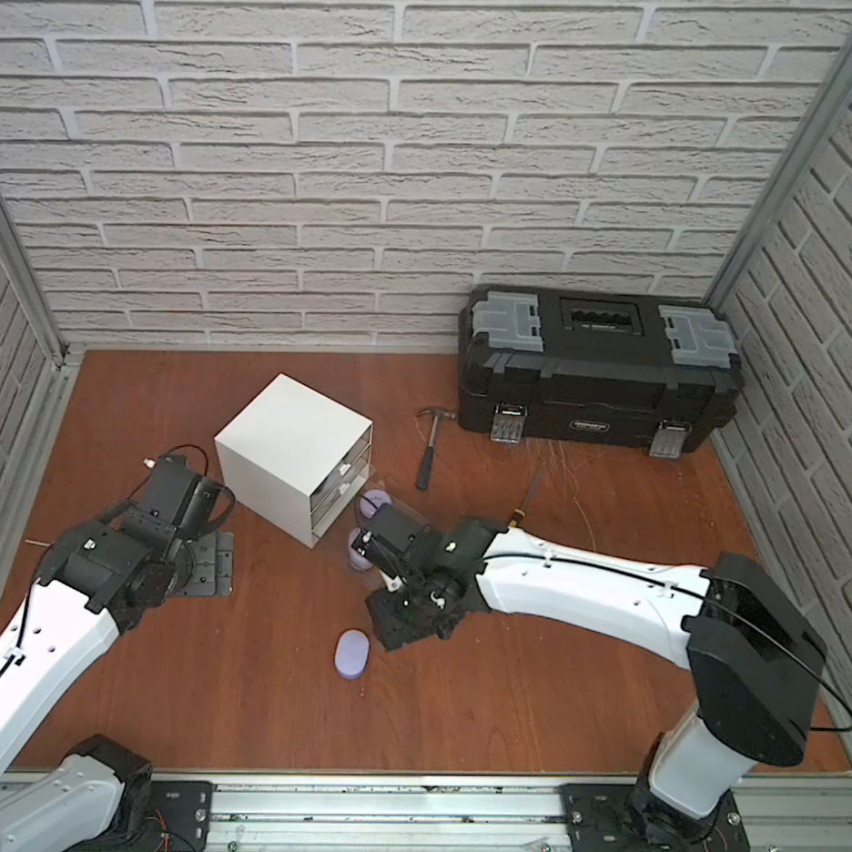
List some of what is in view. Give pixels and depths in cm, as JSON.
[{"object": "yellow black screwdriver", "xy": [540, 462], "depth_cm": 106.8}, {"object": "black plastic toolbox", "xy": [540, 361], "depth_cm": 98.0}, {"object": "steel claw hammer", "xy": [436, 414], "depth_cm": 112.0}]
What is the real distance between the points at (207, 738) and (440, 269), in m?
0.797
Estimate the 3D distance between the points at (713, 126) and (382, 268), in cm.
51.8
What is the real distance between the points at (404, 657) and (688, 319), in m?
0.674
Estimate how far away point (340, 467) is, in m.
0.914
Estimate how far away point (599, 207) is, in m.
1.037
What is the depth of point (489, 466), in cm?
106.4
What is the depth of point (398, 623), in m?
0.751
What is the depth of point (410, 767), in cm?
79.7
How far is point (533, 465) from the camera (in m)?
1.065
